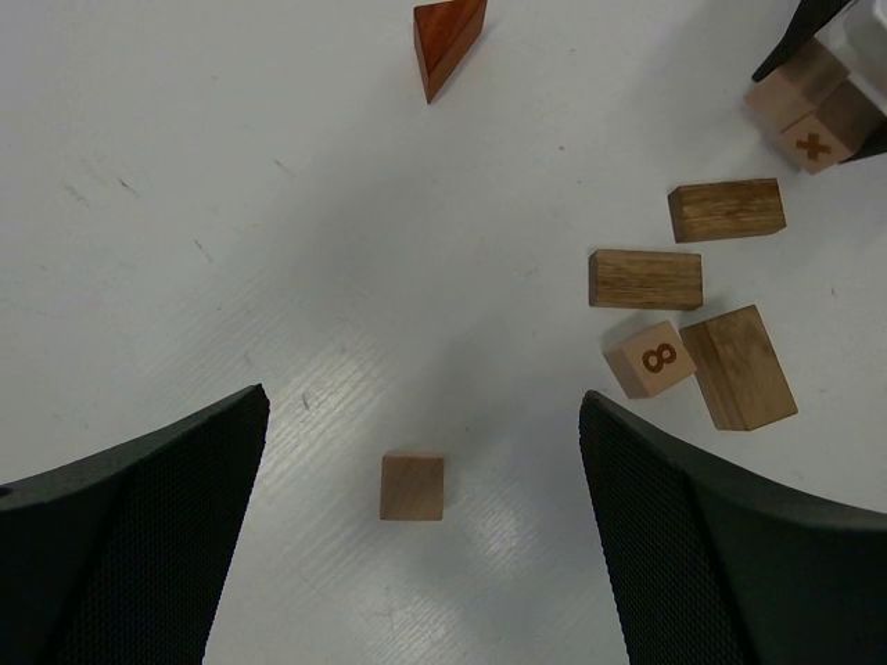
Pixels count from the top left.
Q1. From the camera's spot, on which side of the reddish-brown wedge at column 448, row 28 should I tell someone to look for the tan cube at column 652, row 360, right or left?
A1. right

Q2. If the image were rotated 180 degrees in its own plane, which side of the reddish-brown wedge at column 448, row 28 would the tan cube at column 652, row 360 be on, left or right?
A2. left

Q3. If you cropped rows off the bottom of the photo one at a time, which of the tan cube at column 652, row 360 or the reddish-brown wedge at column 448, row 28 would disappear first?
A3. the tan cube

